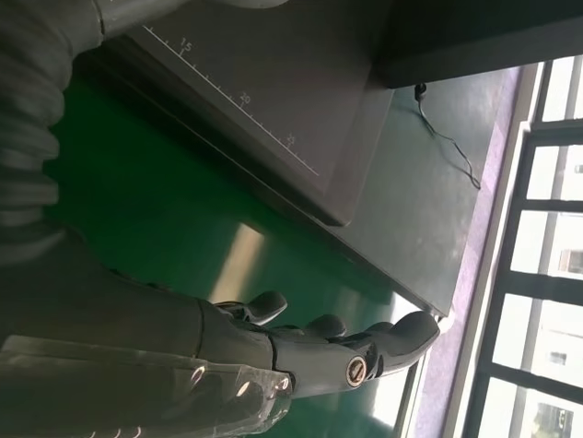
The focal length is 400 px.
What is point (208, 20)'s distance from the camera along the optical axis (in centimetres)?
25.1

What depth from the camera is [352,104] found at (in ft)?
1.17

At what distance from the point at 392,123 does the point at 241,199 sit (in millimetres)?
223

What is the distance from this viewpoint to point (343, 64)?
344 mm

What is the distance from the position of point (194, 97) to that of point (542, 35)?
0.835 ft

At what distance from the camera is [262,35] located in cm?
28.1

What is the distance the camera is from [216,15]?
0.837 ft

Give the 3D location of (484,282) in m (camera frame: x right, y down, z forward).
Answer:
(1.282, 0.421, 2.505)

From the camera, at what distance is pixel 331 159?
0.34m

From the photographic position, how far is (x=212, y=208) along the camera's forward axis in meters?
0.34

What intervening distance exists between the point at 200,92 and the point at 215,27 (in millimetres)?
43

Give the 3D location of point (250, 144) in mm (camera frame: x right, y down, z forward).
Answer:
(-28, -52, 283)

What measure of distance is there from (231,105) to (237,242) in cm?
13.7

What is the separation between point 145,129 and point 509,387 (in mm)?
2849

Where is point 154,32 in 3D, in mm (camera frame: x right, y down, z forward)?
(-76, -104, 229)

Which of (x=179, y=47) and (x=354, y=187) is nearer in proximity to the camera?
(x=179, y=47)

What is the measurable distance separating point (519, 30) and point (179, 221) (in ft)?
0.98

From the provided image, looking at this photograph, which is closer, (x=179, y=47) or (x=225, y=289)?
(x=179, y=47)

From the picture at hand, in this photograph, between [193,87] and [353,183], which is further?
[353,183]

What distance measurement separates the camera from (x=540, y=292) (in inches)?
100.56

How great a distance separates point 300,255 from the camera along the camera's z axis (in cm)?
42.1
